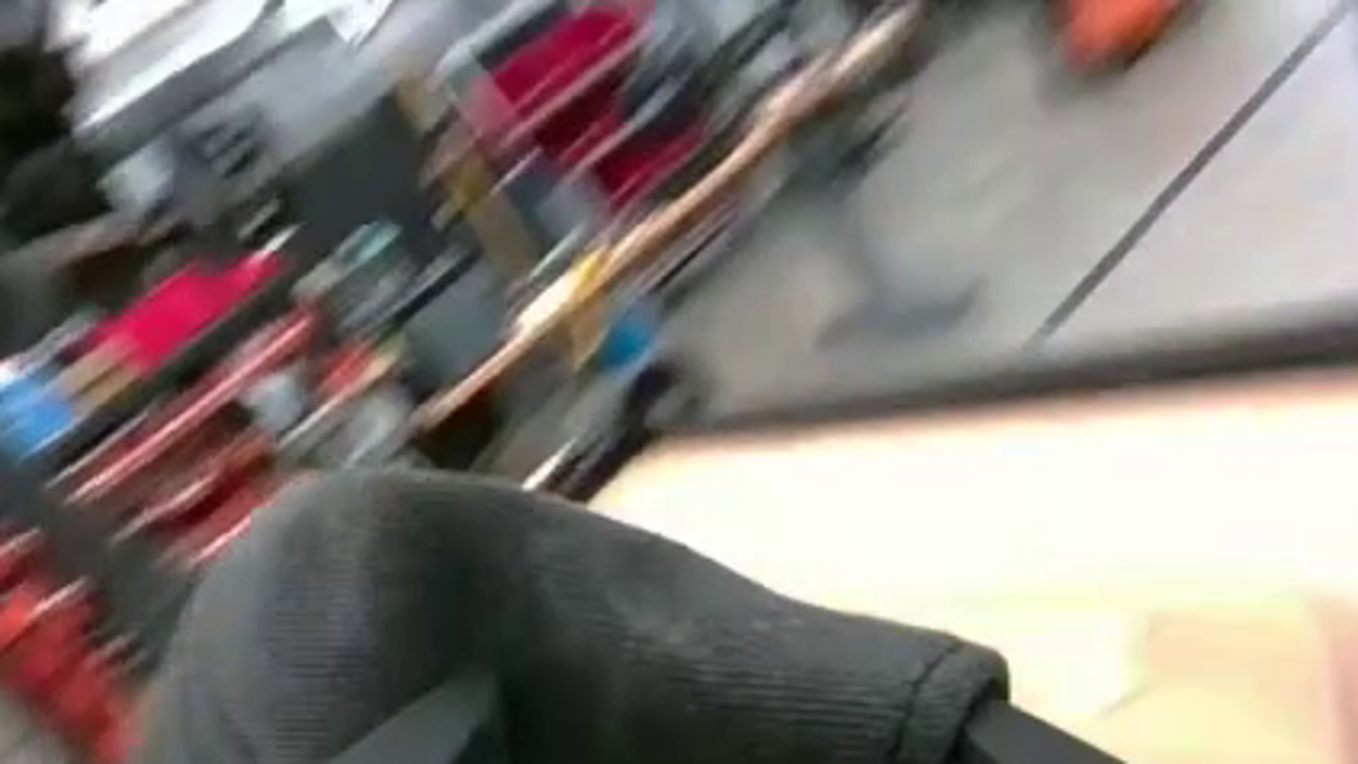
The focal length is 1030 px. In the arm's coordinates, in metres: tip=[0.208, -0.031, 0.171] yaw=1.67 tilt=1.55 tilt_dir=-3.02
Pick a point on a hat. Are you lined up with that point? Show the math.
Hat: pixel (585, 714)
Where the gripper would land, going straight down: (691, 699)
Gap right in the picture ≈ -0.006 m
Gap up in the picture ≈ -0.009 m
Picture right, in the arm's axes = (cos(yaw), sin(yaw)) = (cos(1.67), sin(1.67)) = (-0.099, 0.995)
Picture up, in the arm's axes = (-sin(yaw), cos(yaw)) = (-0.995, -0.099)
Move = gap right × picture right + gap up × picture up = -0.006 × (-0.099, 0.995) + (-0.009) × (-0.995, -0.099) = (0.010, -0.005) m
New position = tip + move = (0.208, -0.031) + (0.010, -0.005) = (0.218, -0.036) m
Distance to move = √(0.010² + (-0.005)²) = 0.011 m
Lined up (within 0.02 m)? 0.011 < 0.02, so yes
